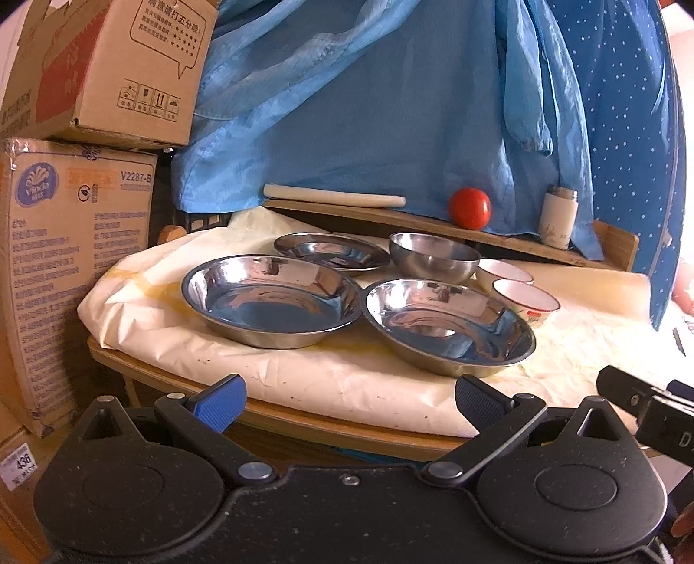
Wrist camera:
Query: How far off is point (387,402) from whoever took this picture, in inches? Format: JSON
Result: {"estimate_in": 7.6}
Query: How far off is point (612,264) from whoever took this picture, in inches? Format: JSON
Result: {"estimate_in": 18.7}
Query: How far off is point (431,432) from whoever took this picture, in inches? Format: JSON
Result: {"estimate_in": 7.5}
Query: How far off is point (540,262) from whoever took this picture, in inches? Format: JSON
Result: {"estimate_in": 19.8}
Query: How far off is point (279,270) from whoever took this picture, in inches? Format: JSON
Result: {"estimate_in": 12.6}
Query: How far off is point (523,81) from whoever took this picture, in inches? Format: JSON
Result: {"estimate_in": 13.7}
